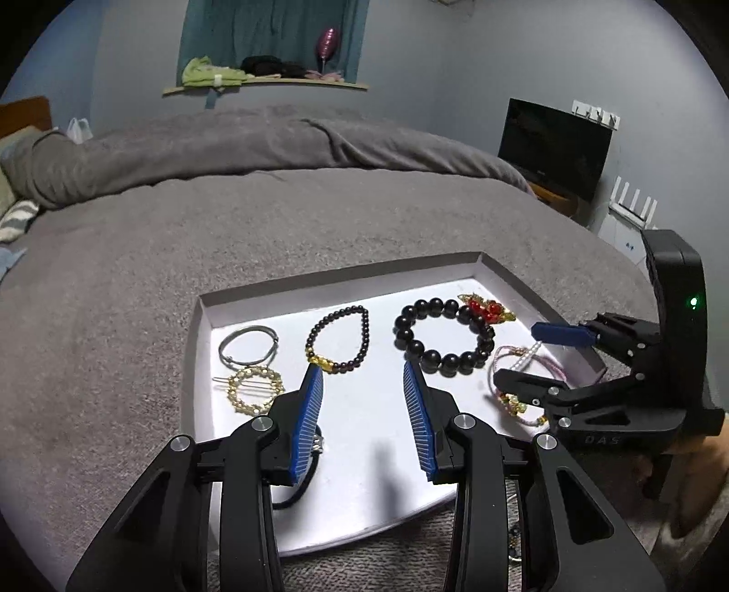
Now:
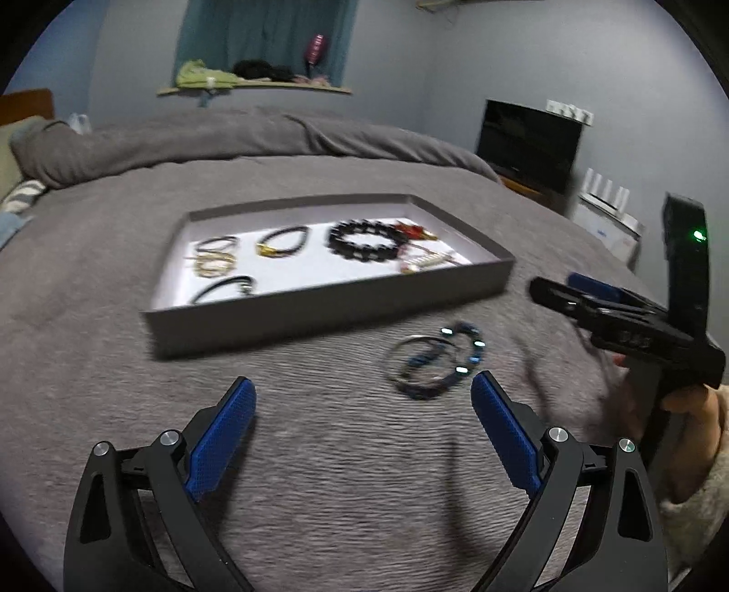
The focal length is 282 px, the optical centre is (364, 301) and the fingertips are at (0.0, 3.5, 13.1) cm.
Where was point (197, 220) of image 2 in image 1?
[217, 303]
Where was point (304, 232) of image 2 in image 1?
[360, 319]
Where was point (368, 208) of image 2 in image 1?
[431, 272]
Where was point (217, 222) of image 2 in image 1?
[244, 304]
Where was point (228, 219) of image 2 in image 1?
[258, 300]
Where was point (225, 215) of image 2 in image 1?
[254, 295]
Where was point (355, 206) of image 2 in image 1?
[416, 272]
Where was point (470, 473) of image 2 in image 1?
out of view
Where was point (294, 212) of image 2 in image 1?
[343, 286]
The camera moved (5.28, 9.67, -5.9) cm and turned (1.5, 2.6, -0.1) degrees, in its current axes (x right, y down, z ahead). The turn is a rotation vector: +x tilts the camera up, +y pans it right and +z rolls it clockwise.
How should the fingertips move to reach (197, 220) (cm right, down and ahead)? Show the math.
Same point in image 1: (217, 303)
Lens distortion: too large to triangulate
Depth ≈ 26.0 cm
Right of the camera ≈ -18.3 cm
Down from the camera ≈ -8.9 cm
Offset = (right, down, depth) - fingertips = (-18.3, -8.9, 26.0) - (0.0, 3.5, 13.1) = (-18.3, -12.4, 12.9) cm
Between the fingers? no
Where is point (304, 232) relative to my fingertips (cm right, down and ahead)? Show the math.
Same point in image 1: (360, 319)
Lens distortion: small
Corrected for the turn = (360, 319) rotated by (-1.5, -2.6, 0.1) degrees = (347, 326)
Disparity in y = 326 - 232 = 94 px
Pixels from centre = 326 - 301 = 25 px
Depth = (focal length * move down - pixels from centre * move ahead) / disparity = (282 * 9.67 - 25 * (-5.9)) / 94 = (2726.94 - (-147.5)) / 94 = 2874.44 / 94 = 30.6 cm
Right of the camera ≈ -6.8 cm
Down from the camera ≈ -7.8 cm
Offset = (right, down, depth) - fingertips = (-6.8, -7.8, 30.6) - (0.0, 3.5, 13.1) = (-6.8, -11.3, 17.5) cm
Between the fingers? no
